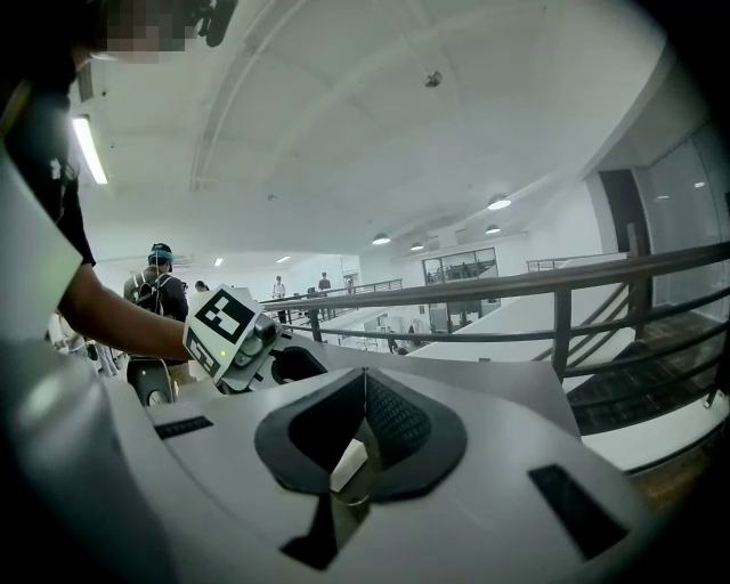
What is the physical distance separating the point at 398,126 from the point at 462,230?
4808 millimetres

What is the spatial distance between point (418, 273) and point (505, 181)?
468.0 cm

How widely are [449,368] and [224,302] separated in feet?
2.21

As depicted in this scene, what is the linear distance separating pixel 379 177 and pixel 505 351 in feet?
13.85

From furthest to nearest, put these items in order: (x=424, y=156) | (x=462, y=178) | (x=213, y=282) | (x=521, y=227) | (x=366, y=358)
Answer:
(x=213, y=282) → (x=521, y=227) → (x=462, y=178) → (x=424, y=156) → (x=366, y=358)

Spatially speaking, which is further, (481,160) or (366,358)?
(481,160)

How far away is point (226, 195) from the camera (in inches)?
118.22

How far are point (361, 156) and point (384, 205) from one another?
1974mm

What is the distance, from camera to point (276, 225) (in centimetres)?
479.8

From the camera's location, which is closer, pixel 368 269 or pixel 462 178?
pixel 462 178

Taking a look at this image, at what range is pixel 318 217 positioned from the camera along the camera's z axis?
492.7 cm

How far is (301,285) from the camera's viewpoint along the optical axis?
734.7 cm

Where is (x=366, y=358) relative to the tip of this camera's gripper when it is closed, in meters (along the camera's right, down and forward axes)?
(0.011, 0.300, 0.696)

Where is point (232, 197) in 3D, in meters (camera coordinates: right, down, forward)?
(-3.092, -2.039, 3.160)

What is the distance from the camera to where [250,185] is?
9.965 ft

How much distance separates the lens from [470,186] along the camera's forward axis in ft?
13.53

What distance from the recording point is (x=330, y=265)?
7050mm

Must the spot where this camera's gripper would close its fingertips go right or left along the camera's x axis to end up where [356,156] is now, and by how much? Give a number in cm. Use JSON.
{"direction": "left", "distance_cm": 18.6}

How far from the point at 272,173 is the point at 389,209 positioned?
3.44 meters

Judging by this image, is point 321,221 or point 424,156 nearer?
point 424,156

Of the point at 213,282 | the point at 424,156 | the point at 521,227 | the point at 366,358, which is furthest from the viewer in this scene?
the point at 213,282

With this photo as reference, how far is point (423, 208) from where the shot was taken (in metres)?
5.19

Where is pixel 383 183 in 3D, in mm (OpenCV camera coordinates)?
(450, -2587, 3967)

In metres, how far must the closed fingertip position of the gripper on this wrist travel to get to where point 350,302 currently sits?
0.91

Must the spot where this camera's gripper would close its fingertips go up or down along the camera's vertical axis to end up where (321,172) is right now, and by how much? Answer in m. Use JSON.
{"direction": "up", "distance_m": 2.525}

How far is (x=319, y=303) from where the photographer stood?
117.7 centimetres

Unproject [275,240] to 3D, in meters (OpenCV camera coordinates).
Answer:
(-3.125, -1.589, 5.495)
